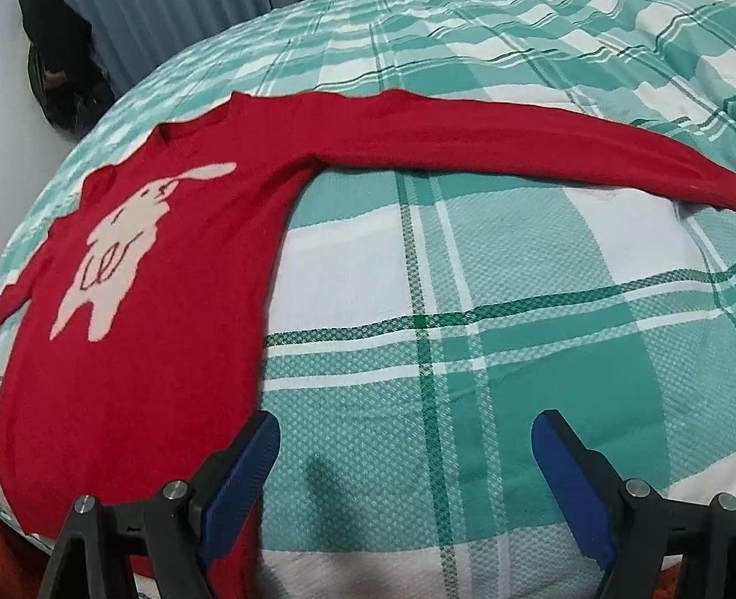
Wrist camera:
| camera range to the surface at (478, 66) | 12.6 inches. |
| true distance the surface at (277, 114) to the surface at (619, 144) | 12.6 inches. |
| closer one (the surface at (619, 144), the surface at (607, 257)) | The surface at (607, 257). |
